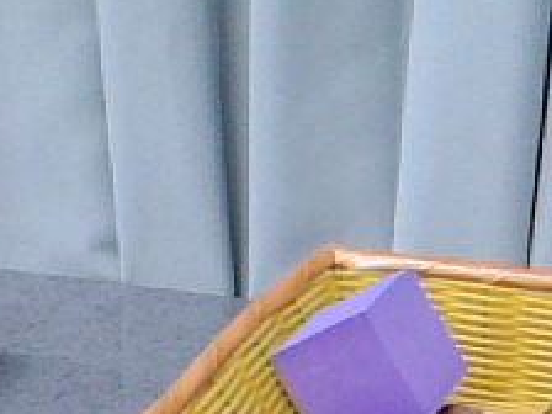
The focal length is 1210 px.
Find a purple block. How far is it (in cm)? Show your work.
Location: (378, 358)
Endpoints: (296, 404), (446, 329)
Size in the image = sqrt((446 - 296)^2 + (404 - 329)^2) = 168 px
Real size ≈ 8.1 cm
Distance = focal length * real size / size in the image = 1210 * 8.1 / 168 = 58.3 cm
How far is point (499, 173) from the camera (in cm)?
74.0
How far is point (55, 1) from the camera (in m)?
0.780
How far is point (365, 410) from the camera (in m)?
0.554
